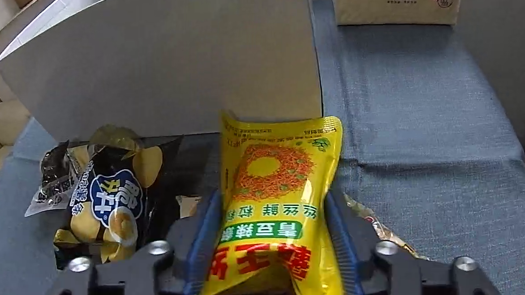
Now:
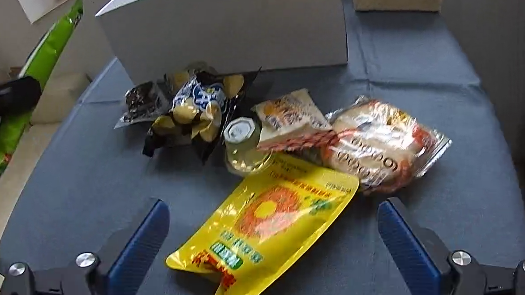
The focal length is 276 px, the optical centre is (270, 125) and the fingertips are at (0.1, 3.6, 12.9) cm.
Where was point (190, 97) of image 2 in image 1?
[88, 201]
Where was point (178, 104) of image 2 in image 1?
[74, 212]
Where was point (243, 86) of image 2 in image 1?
[162, 165]
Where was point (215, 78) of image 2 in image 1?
[123, 156]
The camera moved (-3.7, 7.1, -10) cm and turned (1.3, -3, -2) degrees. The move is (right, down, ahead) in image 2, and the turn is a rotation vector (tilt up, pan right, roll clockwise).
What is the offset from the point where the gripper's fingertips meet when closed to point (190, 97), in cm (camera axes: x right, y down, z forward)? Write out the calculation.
Same point in image 1: (88, 201)
Lens distortion: too large to triangulate
Depth ≈ 23.7 cm
Right of the camera ≈ -7.1 cm
Down from the camera ≈ -2.5 cm
From the fingertips = (right, down, depth) - fingertips = (-7.1, -2.5, 23.7) - (0.1, 3.6, 12.9) = (-7.2, -6.1, 10.8) cm
Between the fingers? no
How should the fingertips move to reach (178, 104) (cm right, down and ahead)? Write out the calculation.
Same point in image 1: (74, 212)
Lens distortion: too large to triangulate
Depth ≈ 23.3 cm
Right of the camera ≈ -8.1 cm
Down from the camera ≈ -1.9 cm
From the fingertips = (right, down, depth) - fingertips = (-8.1, -1.9, 23.3) - (0.1, 3.6, 12.9) = (-8.2, -5.5, 10.4) cm
Between the fingers? no
